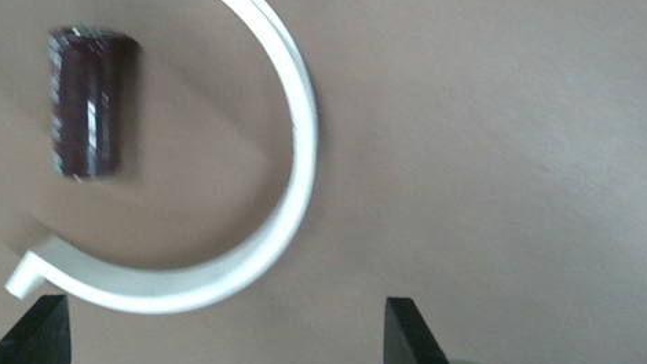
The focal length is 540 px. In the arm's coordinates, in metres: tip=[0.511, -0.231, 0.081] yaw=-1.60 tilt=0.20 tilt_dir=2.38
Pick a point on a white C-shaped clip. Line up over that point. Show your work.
White C-shaped clip: at (288, 217)
Where the gripper would land: (261, 218)
Offset right in the image ≈ 0.013 m
Offset up in the image ≈ 0.008 m
Image right, in the arm's axes = (cos(yaw), sin(yaw)) = (cos(-1.60), sin(-1.60)) = (-0.029, -1.000)
Image up, in the arm's axes = (-sin(yaw), cos(yaw)) = (1.000, -0.029)
Move = offset right × image right + offset up × image up = 0.013 × (-0.029, -1.000) + 0.008 × (1.000, -0.029) = (0.008, -0.013) m
New position = tip + move = (0.511, -0.231) + (0.008, -0.013) = (0.519, -0.244) m
Length of the move = √(0.008² + (-0.013)²) = 0.015 m
Lined up to begin with (within 0.02 m)? 0.015 < 0.02, so yes
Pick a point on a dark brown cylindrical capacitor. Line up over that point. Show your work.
Dark brown cylindrical capacitor: at (91, 104)
Where the gripper would land: (261, 218)
Offset right in the image ≈ -0.069 m
Offset up in the image ≈ 0.056 m
Image right, in the arm's axes = (cos(yaw), sin(yaw)) = (cos(-1.60), sin(-1.60)) = (-0.029, -1.000)
Image up, in the arm's axes = (-sin(yaw), cos(yaw)) = (1.000, -0.029)
Move = offset right × image right + offset up × image up = -0.069 × (-0.029, -1.000) + 0.056 × (1.000, -0.029) = (0.058, 0.067) m
New position = tip + move = (0.511, -0.231) + (0.058, 0.067) = (0.569, -0.164) m
Length of the move = √(0.058² + 0.067²) = 0.089 m
Lined up to begin with (within 0.02 m)? 0.089 ≥ 0.02, so no
